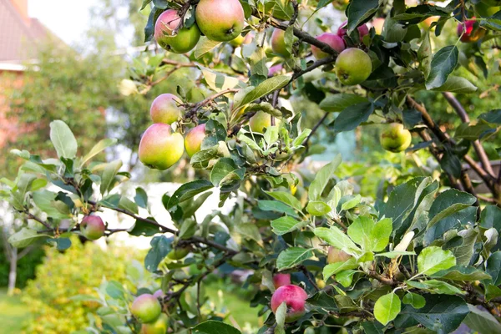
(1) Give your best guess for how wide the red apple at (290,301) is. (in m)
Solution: 0.06 m
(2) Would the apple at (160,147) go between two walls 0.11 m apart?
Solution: yes
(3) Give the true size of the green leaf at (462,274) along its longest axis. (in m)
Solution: 0.09 m
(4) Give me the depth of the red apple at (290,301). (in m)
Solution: 1.29 m
